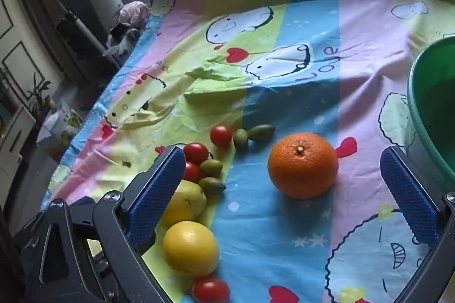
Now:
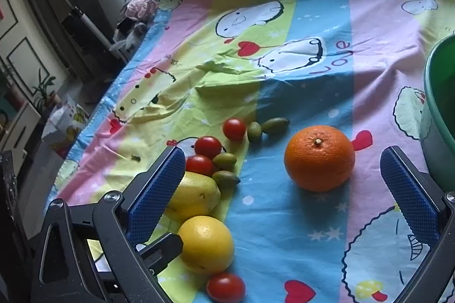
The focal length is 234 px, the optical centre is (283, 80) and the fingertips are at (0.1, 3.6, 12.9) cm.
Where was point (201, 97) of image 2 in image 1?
[190, 104]
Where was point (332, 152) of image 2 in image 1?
[314, 159]
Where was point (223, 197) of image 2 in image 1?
[209, 203]
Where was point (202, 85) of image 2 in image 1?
[191, 92]
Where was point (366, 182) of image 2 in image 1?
[350, 190]
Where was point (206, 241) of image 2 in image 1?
[190, 246]
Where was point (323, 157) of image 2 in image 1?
[305, 164]
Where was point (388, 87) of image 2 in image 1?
[374, 93]
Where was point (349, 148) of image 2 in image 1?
[332, 156]
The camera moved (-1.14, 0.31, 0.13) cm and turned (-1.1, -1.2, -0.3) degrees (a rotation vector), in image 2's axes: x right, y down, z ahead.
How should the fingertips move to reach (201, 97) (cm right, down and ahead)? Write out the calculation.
Same point in image 1: (190, 104)
Lens distortion: small
With the camera's turn undone = (190, 104) rotated by (1.1, 1.2, 0.3) degrees = (196, 99)
Shift in x = 196 − 201 = -5 px, too small to triangulate
Depth by eye ≈ 31.9 cm
Right of the camera ≈ -11.6 cm
Down from the camera ≈ 2.5 cm
Offset = (right, down, depth) − fingertips = (-11.6, 2.5, 31.9) − (0.1, 3.6, 12.9) = (-11.7, -1.1, 19.0) cm
Between the fingers? no
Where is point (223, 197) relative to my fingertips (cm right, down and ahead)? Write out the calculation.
Same point in image 1: (209, 203)
Lens distortion: too large to triangulate
Depth by eye ≈ 22.1 cm
Right of the camera ≈ -6.4 cm
Down from the camera ≈ 12.5 cm
Offset = (right, down, depth) − fingertips = (-6.4, 12.5, 22.1) − (0.1, 3.6, 12.9) = (-6.5, 8.9, 9.2) cm
Between the fingers? no
